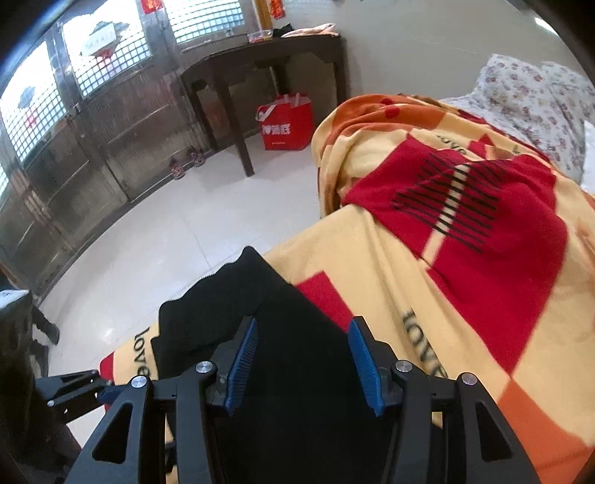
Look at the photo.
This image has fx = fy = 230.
Which is at less depth: the surface at x=146, y=129 or the surface at x=414, y=407?
the surface at x=414, y=407
Measure the straight-line distance from the surface at x=463, y=384 to the surface at x=334, y=108. Give it in mm.
Looks like 1757 mm.
How far does the camera sit from the surface at x=463, y=384, in mm?
It's about 59 mm away.
what depth is the surface at x=334, y=108 at
Give it in mm.
The surface at x=334, y=108 sits about 1361 mm away.
